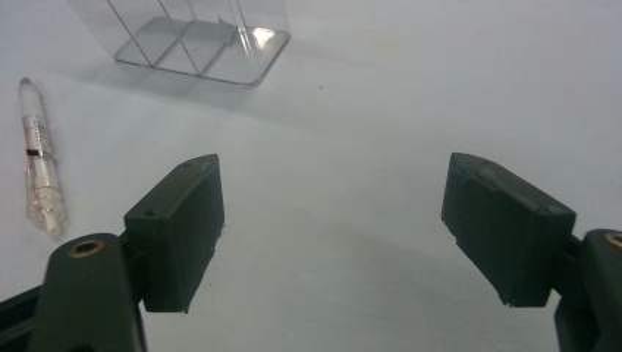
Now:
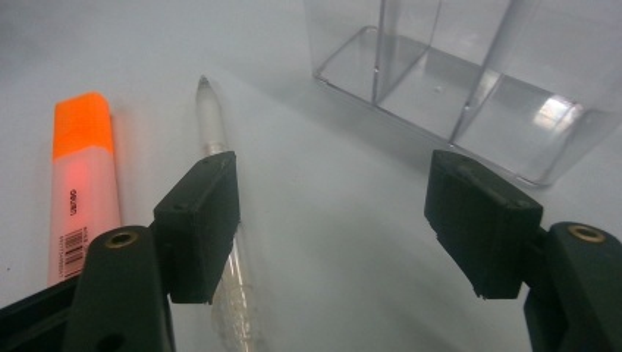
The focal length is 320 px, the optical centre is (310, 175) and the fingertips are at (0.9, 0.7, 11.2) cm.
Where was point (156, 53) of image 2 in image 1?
out of view
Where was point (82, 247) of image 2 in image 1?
out of view
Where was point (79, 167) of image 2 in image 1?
out of view
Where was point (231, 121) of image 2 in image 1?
[50, 103]
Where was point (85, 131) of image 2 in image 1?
out of view
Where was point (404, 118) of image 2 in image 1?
[172, 69]
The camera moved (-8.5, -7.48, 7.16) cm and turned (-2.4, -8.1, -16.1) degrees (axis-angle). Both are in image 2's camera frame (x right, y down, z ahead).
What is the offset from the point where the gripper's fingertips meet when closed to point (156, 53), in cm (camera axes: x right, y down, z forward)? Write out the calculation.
Same point in image 1: out of view, so can't triangulate
Depth ≈ 20.4 cm
Right of the camera = (x - centre x) * depth / focal length = (156 - 310) * 20.4 / 320 = -9.8 cm
Down from the camera = (y - centre y) * depth / focal length = (53 - 175) * 20.4 / 320 = -7.8 cm
Offset = (right, down, depth) - fingertips = (-9.8, -7.8, 20.4) - (0.9, 0.7, 11.2) = (-10.7, -8.5, 9.2) cm
Between the fingers? no
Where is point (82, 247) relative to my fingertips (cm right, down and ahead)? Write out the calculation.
Same point in image 1: out of view, so can't triangulate
Depth ≈ 11.8 cm
Right of the camera = (x - centre x) * depth / focal length = (82 - 310) * 11.8 / 320 = -8.4 cm
Down from the camera = (y - centre y) * depth / focal length = (247 - 175) * 11.8 / 320 = 2.7 cm
Offset = (right, down, depth) - fingertips = (-8.4, 2.7, 11.8) - (0.9, 0.7, 11.2) = (-9.3, 2.0, 0.6) cm
Between the fingers? no
